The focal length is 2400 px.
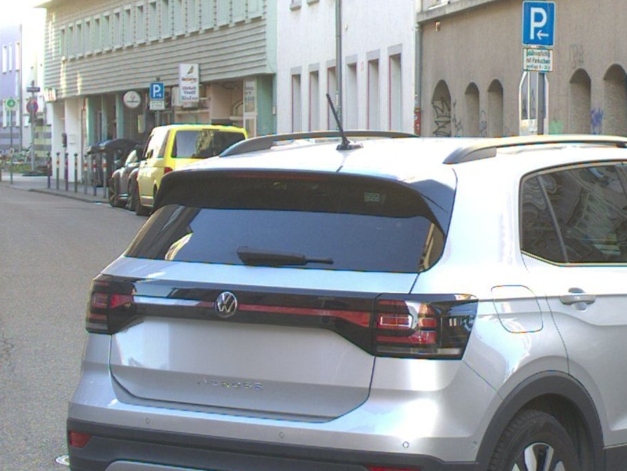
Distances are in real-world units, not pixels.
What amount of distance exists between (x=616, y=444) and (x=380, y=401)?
1057 millimetres

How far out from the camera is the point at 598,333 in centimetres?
830

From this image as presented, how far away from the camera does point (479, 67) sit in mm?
35928

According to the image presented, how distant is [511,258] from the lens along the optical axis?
808 cm

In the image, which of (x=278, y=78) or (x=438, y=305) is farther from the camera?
(x=278, y=78)

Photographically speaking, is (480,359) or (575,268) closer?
(480,359)

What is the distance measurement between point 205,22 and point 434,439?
57484 millimetres

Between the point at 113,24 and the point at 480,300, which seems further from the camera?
the point at 113,24

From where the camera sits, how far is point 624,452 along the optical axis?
8390mm

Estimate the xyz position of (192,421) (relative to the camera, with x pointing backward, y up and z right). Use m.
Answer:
(-8.10, -0.62, -0.41)

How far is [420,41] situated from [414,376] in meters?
33.6

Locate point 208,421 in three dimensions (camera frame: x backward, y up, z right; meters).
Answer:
(-8.08, -0.62, -0.35)

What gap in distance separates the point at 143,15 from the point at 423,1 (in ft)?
110

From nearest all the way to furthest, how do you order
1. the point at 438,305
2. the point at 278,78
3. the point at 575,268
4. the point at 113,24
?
1. the point at 438,305
2. the point at 575,268
3. the point at 278,78
4. the point at 113,24

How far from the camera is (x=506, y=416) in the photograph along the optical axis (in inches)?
307

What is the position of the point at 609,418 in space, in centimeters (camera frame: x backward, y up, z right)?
(-834, -63, 103)

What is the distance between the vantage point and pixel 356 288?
7856mm

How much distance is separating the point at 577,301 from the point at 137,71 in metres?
66.6

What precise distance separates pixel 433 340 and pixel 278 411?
737mm

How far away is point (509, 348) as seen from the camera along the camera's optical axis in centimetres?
791

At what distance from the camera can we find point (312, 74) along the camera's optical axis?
5301 cm

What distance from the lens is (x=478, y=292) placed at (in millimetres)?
7900

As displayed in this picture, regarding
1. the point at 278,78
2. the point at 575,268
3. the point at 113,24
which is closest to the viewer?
the point at 575,268
